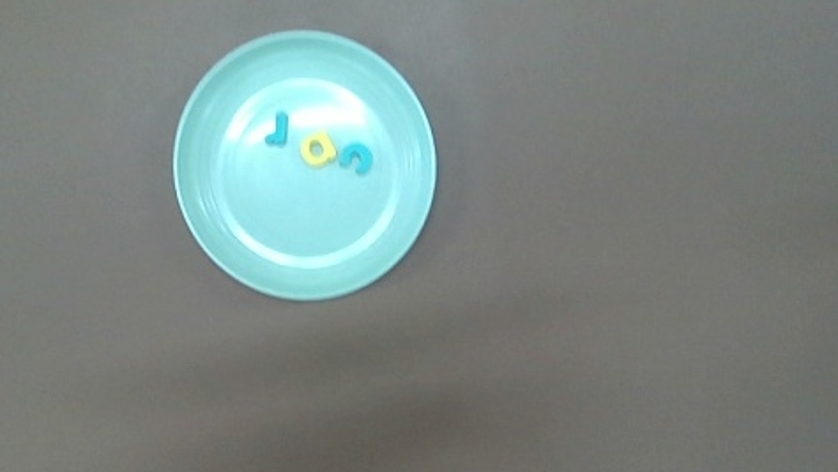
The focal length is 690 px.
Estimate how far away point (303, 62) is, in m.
0.514
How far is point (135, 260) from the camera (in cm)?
55.2
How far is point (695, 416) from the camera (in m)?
0.585
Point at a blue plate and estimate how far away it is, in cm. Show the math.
Position in the image: (306, 165)
Edge pixels: (304, 32), (304, 299)
Apparent size = 299 - 32 = 267 px
Real size ~ 19.8 cm
Distance = focal length * real size / apparent size = 690 * 19.8 / 267 = 51.2 cm
